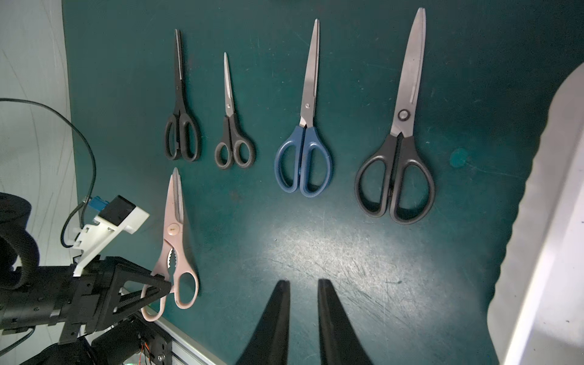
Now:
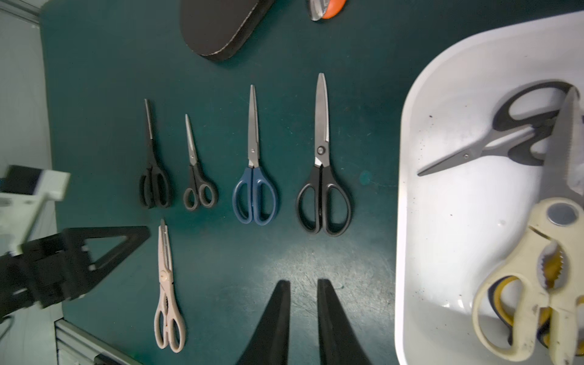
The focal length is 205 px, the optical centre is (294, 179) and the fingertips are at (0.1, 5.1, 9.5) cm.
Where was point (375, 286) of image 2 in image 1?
[443, 288]
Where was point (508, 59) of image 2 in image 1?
out of view
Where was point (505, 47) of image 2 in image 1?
out of view
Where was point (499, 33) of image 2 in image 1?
out of view
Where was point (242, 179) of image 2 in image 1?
[290, 139]
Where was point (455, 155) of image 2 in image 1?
out of view
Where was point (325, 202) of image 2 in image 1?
[398, 181]
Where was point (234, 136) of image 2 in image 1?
[284, 86]
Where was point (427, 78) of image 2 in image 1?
out of view
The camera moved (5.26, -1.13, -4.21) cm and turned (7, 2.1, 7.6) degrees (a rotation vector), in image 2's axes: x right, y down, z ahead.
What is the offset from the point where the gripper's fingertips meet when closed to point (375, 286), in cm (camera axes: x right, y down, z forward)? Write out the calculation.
Match in image 1: (443, 288)
Lens distortion: small
With the camera's turn undone = (443, 288) rotated by (-7, -2.1, -7.6) degrees = (457, 297)
Shift in x = 457 − 375 = 82 px
Pixels from centre = 457 − 294 = 163 px
Depth = (focal length × move right − pixels from centre × move ahead) ÷ shift = (205 × 5.26 − 163 × (-4.21)) ÷ 82 = (1078.3 − (-686.23)) ÷ 82 = 1764.53 ÷ 82 = 21.5 cm
Right of the camera ≈ 8.5 cm
Down from the camera ≈ 10.5 cm
Offset = (right, down, depth) − fingertips = (8.5, 10.5, 21.5) − (0.1, 5.1, 9.5) = (8.4, 5.4, 12.0) cm
Would the fingertips close on that exact spot? no
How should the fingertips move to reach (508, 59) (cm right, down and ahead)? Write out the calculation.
Match in image 1: out of view, so can't triangulate
Depth by eye ≈ 14.6 cm
Right of the camera ≈ 15.3 cm
Down from the camera ≈ -8.1 cm
Offset = (right, down, depth) − fingertips = (15.3, -8.1, 14.6) − (0.1, 5.1, 9.5) = (15.2, -13.2, 5.1) cm
Would the fingertips close on that exact spot? no
